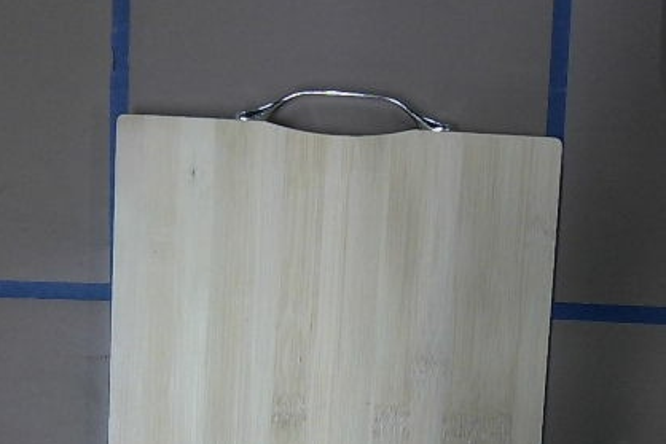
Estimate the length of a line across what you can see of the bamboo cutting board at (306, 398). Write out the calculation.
Real size ≈ 24.1 cm
Edges: (113, 387), (542, 412)
Apparent size = √((542 - 113)² + (412 - 387)²) = 430 px
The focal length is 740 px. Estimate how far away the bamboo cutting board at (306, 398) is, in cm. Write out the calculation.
Distance from the camera = focal length × real size / apparent size = 740 × 24.1 / 430 = 41.5 cm
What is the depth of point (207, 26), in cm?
40.5
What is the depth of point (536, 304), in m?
0.41
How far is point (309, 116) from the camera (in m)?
0.41
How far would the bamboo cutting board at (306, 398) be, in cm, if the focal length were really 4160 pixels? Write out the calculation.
Distance from the camera = focal length × real size / apparent size = 4160 × 24.1 / 430 = 233.2 cm
